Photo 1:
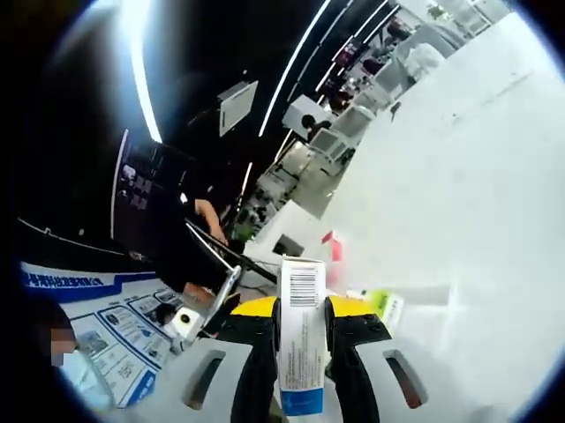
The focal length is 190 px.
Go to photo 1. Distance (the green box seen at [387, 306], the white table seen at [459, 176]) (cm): 20.7
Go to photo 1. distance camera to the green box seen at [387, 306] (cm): 15.6
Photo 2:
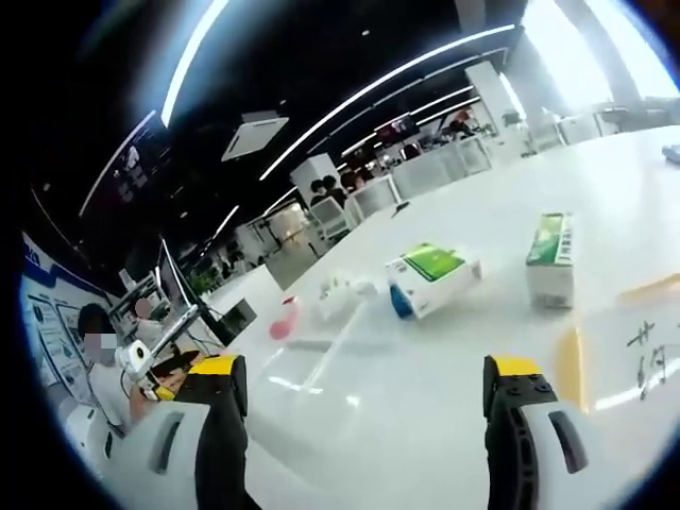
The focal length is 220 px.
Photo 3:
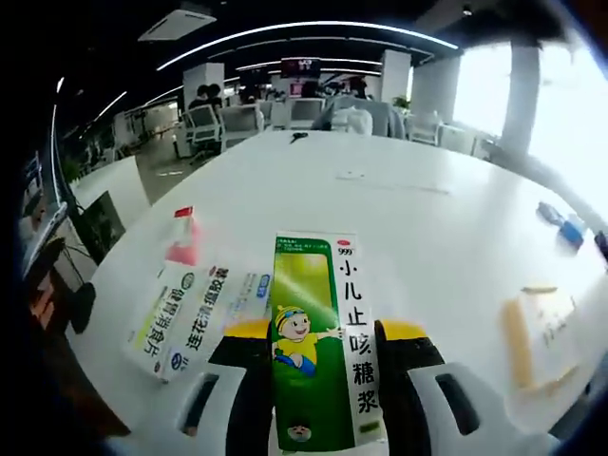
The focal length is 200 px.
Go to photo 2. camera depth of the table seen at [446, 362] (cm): 19.4
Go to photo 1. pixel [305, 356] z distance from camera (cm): 9.5
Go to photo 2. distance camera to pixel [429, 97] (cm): 418.5
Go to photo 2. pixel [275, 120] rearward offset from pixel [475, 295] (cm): 249.0
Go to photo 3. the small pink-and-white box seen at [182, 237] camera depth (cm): 25.2
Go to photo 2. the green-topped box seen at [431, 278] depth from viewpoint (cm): 23.5
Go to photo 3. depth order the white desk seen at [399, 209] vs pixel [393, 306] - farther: white desk seen at [399, 209]
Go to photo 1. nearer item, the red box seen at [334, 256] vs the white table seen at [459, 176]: white table
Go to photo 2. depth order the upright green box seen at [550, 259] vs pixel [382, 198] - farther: pixel [382, 198]
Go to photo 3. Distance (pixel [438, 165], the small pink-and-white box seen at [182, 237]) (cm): 78.8
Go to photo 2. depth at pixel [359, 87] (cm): 322.2
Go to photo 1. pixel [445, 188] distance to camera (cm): 21.5
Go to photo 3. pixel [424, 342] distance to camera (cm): 7.6
